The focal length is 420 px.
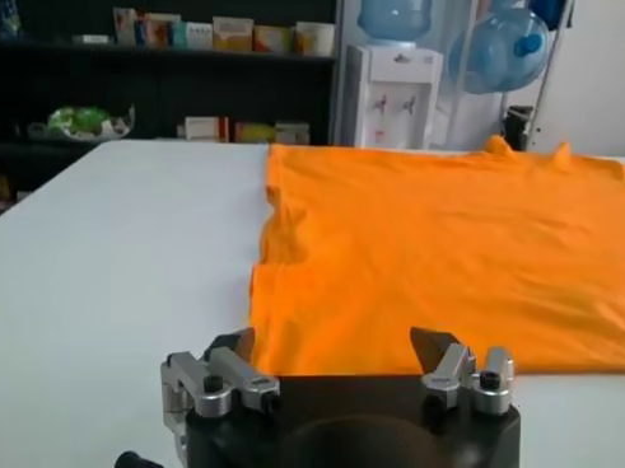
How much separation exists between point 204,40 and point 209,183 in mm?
1353

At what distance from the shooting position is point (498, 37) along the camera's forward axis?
1.47 metres

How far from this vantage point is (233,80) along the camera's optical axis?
1.76 m

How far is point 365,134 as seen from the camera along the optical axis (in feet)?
5.17

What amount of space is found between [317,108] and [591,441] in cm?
175.1

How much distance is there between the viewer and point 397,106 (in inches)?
60.39

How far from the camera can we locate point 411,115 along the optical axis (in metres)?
1.56

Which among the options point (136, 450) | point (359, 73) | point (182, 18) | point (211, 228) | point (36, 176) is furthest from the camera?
point (36, 176)

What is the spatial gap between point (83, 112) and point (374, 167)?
4.805ft

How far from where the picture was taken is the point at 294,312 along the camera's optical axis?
28.2 centimetres

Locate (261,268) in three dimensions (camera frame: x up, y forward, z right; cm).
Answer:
(-2.5, 30.5, -3.7)

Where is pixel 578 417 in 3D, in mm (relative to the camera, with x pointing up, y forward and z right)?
(-98, 220, 143)

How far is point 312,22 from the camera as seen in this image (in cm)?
168.5

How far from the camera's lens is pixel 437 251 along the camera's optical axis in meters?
0.37

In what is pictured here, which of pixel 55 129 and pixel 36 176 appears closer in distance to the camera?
pixel 55 129

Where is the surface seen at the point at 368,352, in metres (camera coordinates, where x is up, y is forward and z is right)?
(-0.072, 0.254, 0.034)

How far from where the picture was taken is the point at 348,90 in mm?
1630

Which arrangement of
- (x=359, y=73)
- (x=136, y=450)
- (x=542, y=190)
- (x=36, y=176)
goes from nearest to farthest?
(x=136, y=450), (x=542, y=190), (x=359, y=73), (x=36, y=176)

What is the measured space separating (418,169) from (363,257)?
25.2 cm

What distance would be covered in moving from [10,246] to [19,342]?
0.445ft

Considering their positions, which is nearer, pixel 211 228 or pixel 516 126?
pixel 211 228

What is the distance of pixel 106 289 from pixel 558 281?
0.35 metres

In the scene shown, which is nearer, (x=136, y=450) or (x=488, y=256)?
(x=136, y=450)
